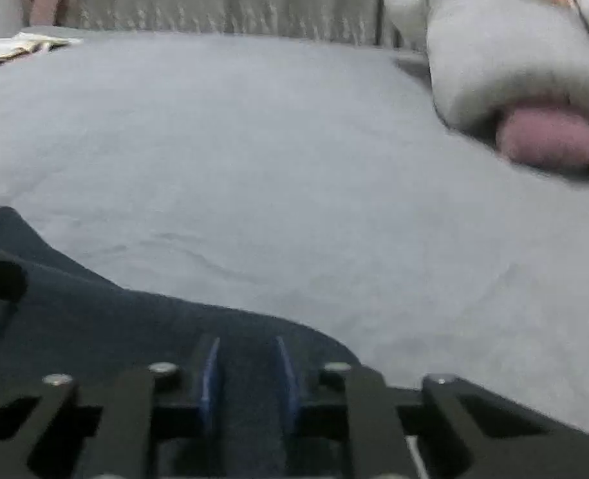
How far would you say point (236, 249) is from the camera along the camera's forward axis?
33.8cm

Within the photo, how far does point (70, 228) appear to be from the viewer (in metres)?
0.343

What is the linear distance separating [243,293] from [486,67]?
1.660 feet

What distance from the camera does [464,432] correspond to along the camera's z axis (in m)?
0.071

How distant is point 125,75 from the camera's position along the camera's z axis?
0.849m

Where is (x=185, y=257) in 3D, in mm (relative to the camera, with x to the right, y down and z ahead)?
(-75, 12, 325)

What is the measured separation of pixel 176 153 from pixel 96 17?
2.461m

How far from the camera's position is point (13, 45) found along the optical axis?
3.810 feet

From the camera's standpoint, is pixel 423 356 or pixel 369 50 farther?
pixel 369 50

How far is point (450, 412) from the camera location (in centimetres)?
7.8

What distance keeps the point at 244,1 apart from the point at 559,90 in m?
2.166

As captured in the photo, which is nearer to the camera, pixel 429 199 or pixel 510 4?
pixel 429 199

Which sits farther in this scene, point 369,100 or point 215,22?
point 215,22

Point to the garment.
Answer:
[122, 325]

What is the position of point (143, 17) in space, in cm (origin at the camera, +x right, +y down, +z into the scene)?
(-82.8, -125.2, 238.5)

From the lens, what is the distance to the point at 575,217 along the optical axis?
0.437 m

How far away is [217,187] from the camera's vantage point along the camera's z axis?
428 millimetres

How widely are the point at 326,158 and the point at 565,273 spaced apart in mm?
280
